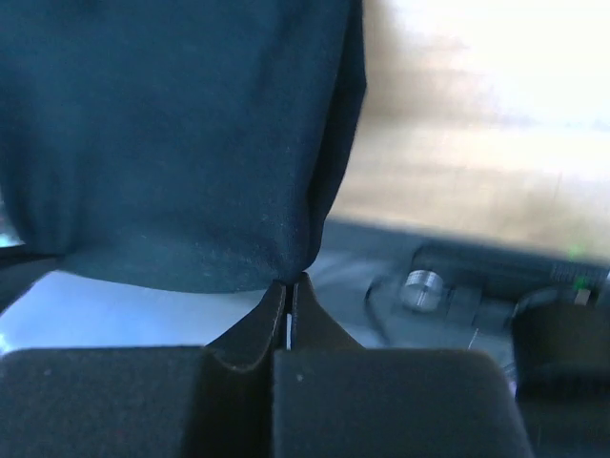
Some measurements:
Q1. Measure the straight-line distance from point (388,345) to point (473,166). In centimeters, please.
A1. approximately 19.0 cm

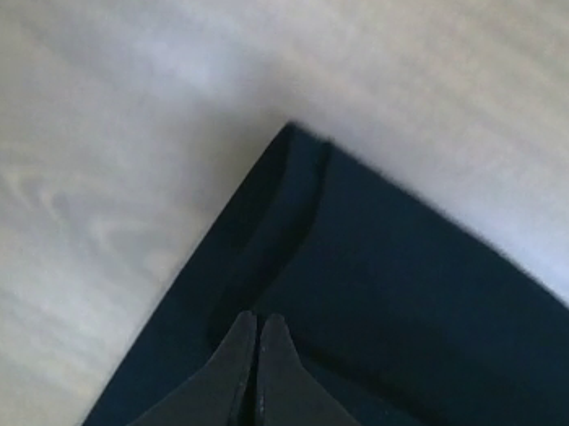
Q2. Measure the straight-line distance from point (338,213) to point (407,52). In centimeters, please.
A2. approximately 5.8 cm

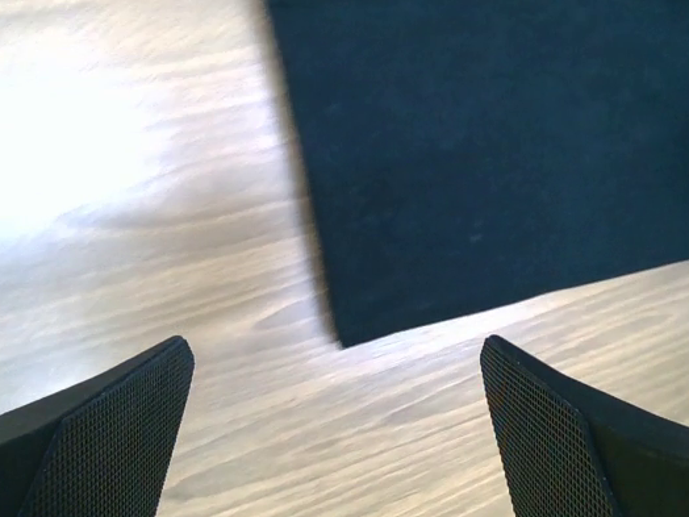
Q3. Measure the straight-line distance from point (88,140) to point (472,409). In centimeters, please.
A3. approximately 24.2 cm

